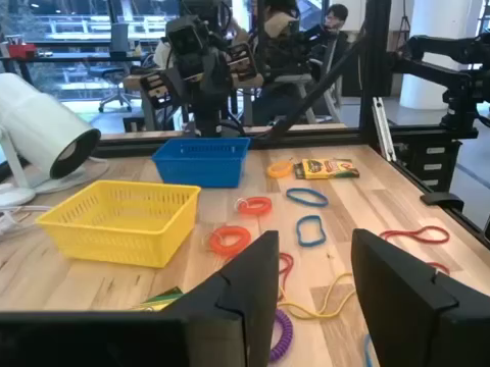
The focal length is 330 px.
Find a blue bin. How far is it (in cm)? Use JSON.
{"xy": [201, 161], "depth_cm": 53.5}
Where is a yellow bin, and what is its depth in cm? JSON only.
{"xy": [115, 233], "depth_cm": 34.6}
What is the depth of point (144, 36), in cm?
359.4
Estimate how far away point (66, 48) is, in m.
3.565
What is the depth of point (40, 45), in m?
3.521
